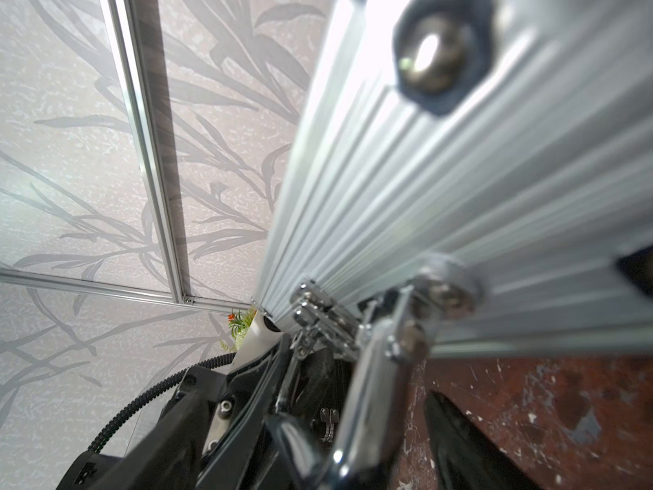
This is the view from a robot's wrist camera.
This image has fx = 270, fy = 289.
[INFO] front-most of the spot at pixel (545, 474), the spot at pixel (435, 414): spot at pixel (435, 414)
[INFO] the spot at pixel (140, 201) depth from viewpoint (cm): 61
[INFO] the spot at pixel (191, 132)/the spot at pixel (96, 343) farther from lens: spot at pixel (96, 343)
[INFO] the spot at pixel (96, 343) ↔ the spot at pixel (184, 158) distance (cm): 65
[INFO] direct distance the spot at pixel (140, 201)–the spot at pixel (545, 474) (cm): 74
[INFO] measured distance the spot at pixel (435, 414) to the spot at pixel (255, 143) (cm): 51
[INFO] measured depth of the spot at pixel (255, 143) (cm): 52
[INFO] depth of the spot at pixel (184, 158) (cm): 54
